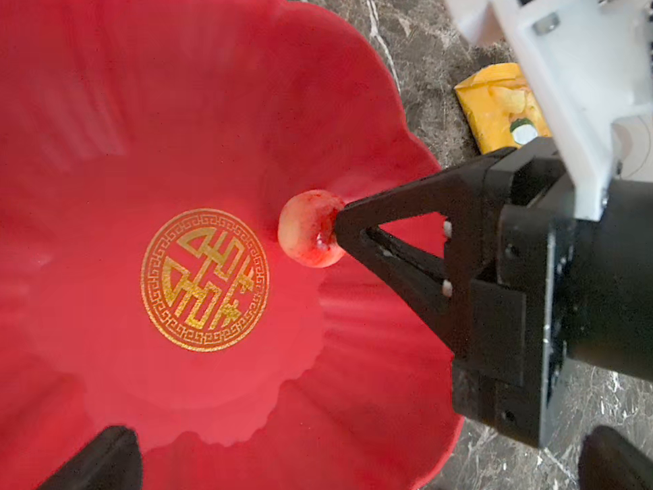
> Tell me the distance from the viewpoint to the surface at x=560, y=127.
0.118 m
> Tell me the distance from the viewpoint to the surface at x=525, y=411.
0.123 m
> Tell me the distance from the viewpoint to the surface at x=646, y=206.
0.124 m
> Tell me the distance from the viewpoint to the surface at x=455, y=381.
0.140 m
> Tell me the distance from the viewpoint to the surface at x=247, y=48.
0.214 m
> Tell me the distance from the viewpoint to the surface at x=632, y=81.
0.123 m
